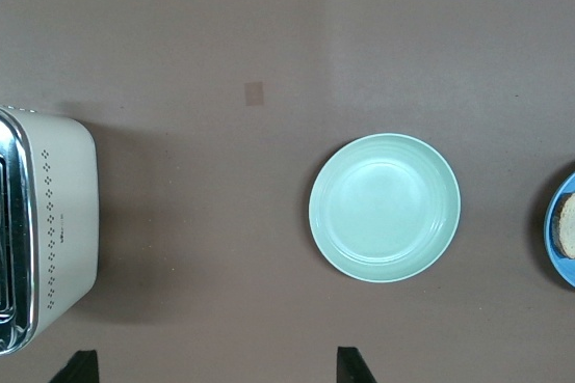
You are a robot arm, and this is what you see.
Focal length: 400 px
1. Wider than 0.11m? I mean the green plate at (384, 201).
Yes.
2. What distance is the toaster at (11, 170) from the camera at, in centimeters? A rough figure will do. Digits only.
37
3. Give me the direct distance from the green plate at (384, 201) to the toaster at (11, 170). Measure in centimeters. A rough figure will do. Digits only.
44
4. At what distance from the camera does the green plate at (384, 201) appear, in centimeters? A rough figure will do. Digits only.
54
